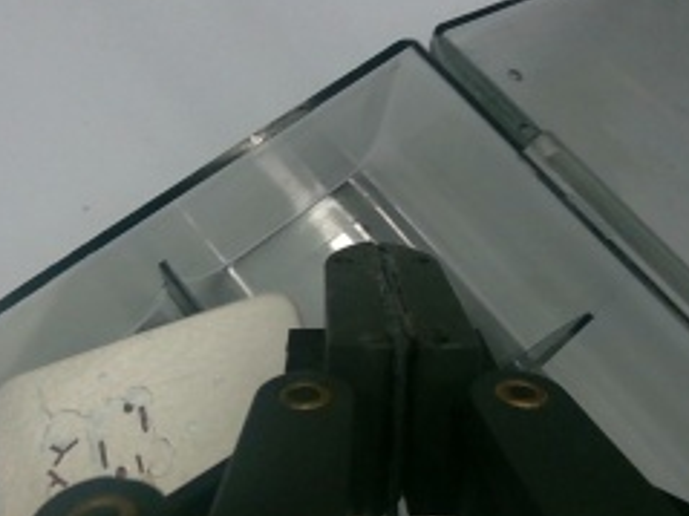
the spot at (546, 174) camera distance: 114 mm
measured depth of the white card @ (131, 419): 88 mm
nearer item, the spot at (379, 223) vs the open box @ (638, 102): The spot at (379, 223)
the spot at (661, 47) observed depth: 183 mm
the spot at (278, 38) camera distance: 169 mm
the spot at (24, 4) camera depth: 164 mm
